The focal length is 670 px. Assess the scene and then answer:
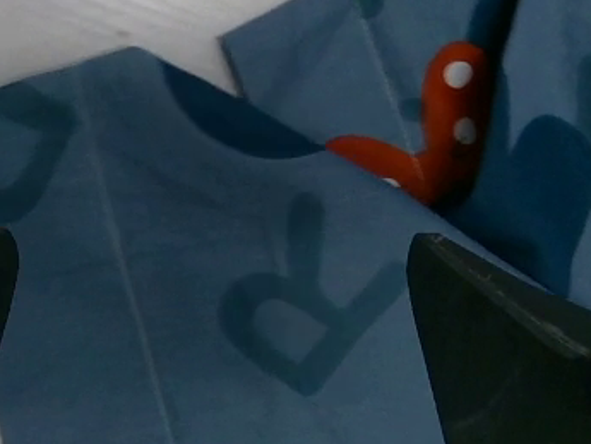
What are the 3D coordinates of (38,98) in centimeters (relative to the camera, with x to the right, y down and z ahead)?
(-7.5, -3.6, 18.7)

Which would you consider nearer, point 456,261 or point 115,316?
point 456,261

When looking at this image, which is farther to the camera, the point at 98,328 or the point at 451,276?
the point at 98,328

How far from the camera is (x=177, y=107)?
196mm

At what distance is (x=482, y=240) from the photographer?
225 millimetres

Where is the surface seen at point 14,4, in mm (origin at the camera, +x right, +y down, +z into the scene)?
(-79, -61, 177)

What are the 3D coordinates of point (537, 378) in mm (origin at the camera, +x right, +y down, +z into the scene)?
(31, 20, 92)

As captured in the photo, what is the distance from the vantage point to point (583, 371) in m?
0.080

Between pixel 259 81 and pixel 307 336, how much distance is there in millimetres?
83

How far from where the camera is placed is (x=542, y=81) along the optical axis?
0.226 meters

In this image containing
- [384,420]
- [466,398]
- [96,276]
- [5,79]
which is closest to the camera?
[466,398]

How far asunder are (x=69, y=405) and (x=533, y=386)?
0.534ft

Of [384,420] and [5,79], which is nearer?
[5,79]

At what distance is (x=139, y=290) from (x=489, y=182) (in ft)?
0.377

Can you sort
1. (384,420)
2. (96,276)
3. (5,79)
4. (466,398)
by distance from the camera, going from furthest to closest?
(384,420), (96,276), (5,79), (466,398)

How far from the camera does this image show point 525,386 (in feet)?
0.312

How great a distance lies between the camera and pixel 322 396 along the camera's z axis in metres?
0.225

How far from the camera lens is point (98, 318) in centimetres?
20.9

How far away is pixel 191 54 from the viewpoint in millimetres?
201

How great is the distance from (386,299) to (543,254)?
0.193 feet

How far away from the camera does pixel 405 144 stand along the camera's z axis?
0.236 meters

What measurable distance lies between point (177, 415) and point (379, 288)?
7.7cm

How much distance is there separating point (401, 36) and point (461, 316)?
133mm
